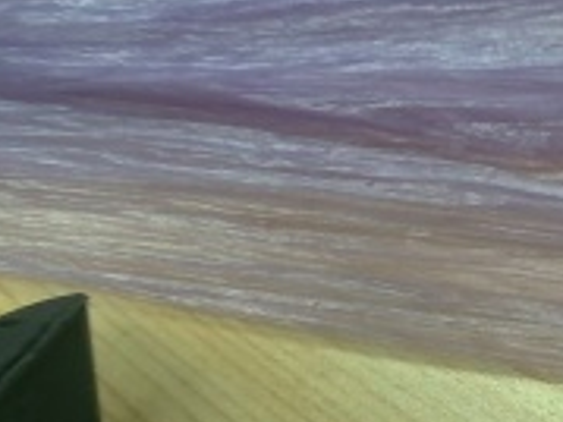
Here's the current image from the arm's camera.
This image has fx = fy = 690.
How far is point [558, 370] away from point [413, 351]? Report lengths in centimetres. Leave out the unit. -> 2.1
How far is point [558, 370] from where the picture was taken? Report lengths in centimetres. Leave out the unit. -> 9.6
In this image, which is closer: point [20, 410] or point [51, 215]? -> point [20, 410]
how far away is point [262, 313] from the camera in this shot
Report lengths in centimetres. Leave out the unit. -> 10.5
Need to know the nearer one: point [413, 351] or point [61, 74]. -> point [413, 351]
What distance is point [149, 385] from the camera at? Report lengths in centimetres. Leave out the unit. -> 9.9
